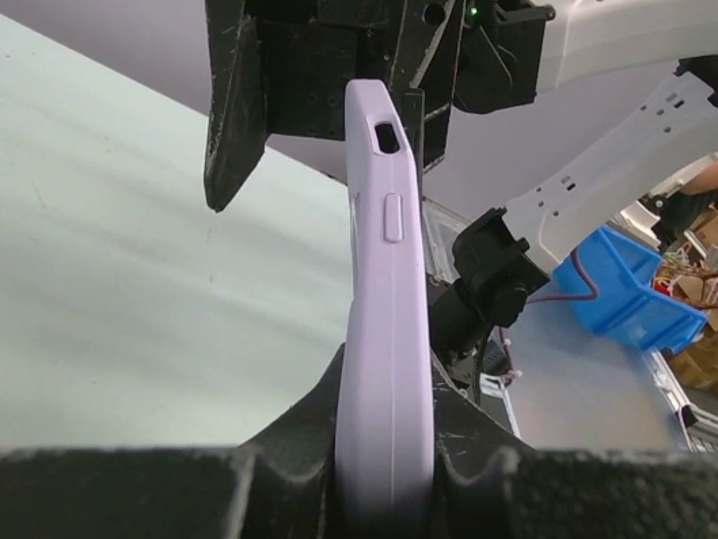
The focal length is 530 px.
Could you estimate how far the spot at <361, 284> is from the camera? 8.7 centimetres, roughly.
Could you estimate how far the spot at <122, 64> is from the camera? 68.4 centimetres, roughly.
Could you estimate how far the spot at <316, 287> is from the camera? 53.7 centimetres, roughly.
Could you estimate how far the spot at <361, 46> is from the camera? 23.5 centimetres, roughly.
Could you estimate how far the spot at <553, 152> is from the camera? 80.7 centimetres, roughly.
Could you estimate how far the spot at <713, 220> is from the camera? 397.9 centimetres, roughly.
